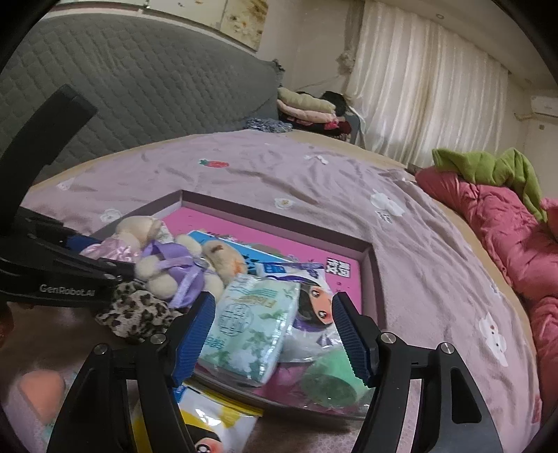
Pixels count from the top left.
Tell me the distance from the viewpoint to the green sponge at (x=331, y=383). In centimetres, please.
10.1 cm
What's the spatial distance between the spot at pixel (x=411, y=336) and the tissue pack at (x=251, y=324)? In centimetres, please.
17.1 cm
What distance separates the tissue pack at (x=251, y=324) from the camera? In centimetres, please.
12.7 cm
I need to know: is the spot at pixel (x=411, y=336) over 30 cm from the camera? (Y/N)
N
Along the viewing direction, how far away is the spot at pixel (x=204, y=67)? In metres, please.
0.739 m
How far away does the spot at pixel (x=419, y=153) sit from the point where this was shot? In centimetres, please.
207.5 cm
